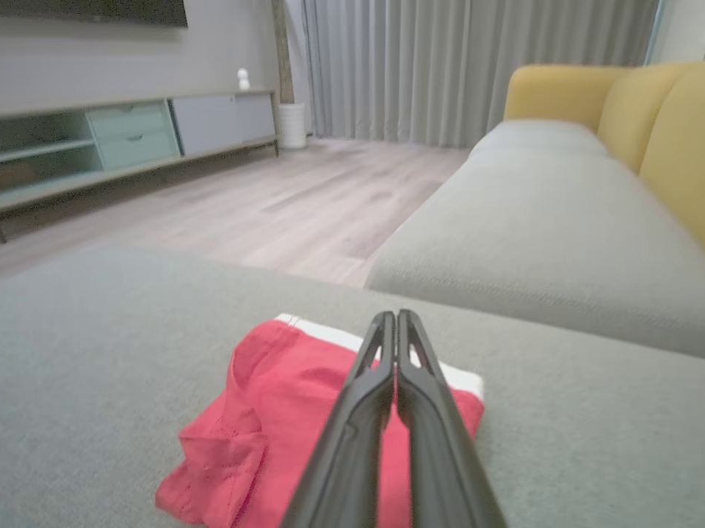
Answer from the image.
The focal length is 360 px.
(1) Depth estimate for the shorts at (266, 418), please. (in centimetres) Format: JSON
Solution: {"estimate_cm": 20.3}
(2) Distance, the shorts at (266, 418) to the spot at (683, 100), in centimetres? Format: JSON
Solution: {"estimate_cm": 132.9}
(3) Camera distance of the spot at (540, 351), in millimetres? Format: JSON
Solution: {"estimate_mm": 302}
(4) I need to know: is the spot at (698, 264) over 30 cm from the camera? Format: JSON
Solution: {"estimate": true}
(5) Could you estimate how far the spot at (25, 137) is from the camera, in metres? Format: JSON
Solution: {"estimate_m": 1.744}
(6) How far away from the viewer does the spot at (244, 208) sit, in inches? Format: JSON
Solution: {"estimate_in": 76.1}
